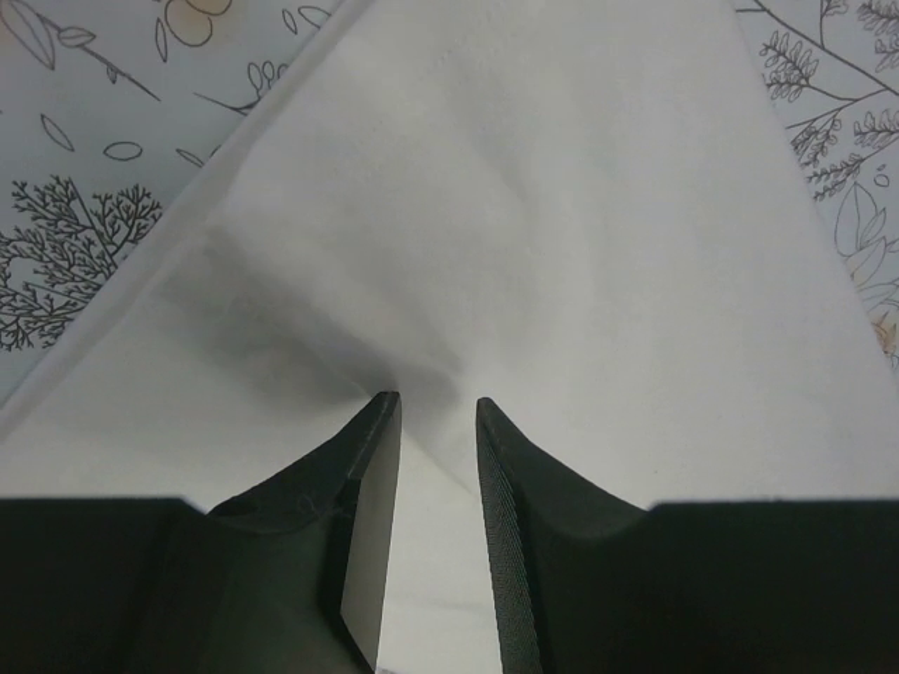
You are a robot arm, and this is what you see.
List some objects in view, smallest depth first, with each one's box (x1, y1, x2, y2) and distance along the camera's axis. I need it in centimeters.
- white cloth: [0, 0, 339, 404]; 11.1 cm
- white cloth: [732, 0, 899, 385]; 13.9 cm
- white cloth: [0, 0, 899, 674]; 14.8 cm

